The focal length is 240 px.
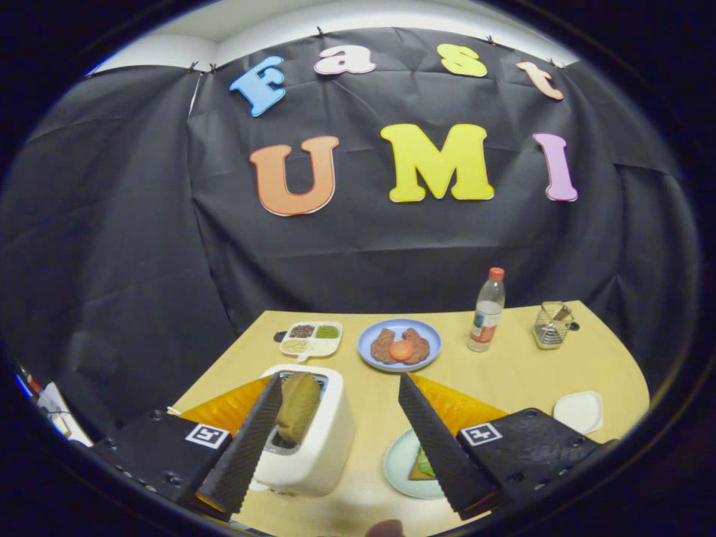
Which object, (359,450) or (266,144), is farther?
(266,144)

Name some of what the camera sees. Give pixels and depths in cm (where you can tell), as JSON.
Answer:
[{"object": "pale plate", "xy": [399, 467]}, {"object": "white toaster", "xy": [306, 441], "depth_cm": 17.5}, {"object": "tabletop", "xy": [514, 372], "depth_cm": 40.3}]

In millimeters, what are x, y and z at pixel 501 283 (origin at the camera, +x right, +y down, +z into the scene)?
(313, 34, 454)

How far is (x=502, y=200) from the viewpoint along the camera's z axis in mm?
677

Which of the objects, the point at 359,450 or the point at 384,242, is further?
the point at 384,242

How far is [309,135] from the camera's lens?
0.697 metres

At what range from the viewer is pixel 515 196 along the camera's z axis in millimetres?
658

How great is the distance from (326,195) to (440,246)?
425 millimetres

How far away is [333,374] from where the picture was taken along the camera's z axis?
294 mm

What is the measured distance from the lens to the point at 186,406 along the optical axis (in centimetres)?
34.7

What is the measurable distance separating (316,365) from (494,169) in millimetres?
869

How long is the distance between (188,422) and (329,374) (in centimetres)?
25.4

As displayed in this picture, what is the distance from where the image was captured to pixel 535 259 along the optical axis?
71.5cm

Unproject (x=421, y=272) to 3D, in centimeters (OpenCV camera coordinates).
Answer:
(21.6, 1.5, 80.4)

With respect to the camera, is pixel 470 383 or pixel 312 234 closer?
pixel 470 383

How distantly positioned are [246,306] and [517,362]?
3.159 ft

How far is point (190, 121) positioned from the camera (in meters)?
0.595

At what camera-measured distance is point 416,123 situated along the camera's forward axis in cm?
63.7
